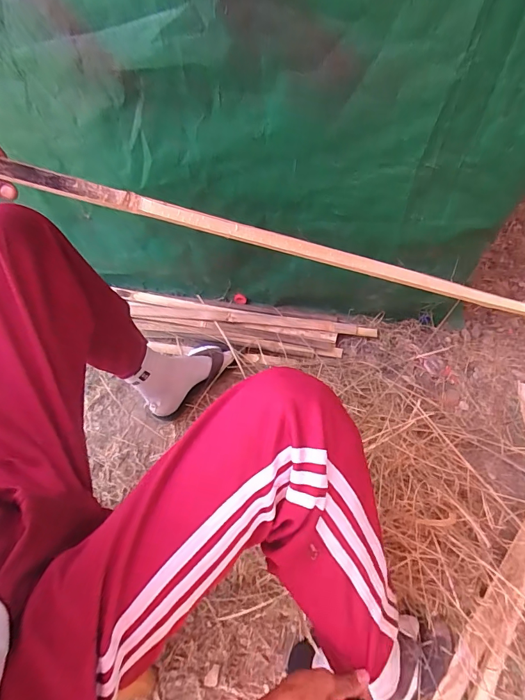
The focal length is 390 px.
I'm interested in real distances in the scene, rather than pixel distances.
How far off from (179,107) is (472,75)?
442 mm

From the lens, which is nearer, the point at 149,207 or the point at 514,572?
the point at 149,207

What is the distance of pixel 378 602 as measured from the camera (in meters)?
0.426

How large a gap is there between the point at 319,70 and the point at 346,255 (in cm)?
28.9

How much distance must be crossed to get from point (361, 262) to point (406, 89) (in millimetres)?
290

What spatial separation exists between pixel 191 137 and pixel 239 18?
19.0 cm

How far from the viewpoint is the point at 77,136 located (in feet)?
2.257

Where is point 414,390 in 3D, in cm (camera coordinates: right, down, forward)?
(36.1, 9.1, 88.2)

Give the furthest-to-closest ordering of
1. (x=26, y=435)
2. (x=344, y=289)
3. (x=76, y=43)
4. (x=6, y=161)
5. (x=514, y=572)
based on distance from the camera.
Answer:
1. (x=344, y=289)
2. (x=514, y=572)
3. (x=76, y=43)
4. (x=26, y=435)
5. (x=6, y=161)

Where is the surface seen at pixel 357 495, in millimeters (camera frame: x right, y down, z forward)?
(95, 139, 379)

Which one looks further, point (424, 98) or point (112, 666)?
point (424, 98)

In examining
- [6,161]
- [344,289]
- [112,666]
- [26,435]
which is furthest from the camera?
[344,289]

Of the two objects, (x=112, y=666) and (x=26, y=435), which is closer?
(x=112, y=666)

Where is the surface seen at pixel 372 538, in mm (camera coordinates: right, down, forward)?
(117, 191, 402)

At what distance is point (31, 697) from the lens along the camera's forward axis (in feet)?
1.103

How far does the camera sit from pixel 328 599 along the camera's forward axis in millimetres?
417

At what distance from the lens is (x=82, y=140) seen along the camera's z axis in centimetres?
68.8

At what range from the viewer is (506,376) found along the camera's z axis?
3.125ft

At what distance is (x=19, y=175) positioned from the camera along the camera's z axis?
44.4 centimetres

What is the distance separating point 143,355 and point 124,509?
433mm

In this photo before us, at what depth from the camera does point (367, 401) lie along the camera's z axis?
883 millimetres

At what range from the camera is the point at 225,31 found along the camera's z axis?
52.2cm

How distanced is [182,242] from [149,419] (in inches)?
15.41
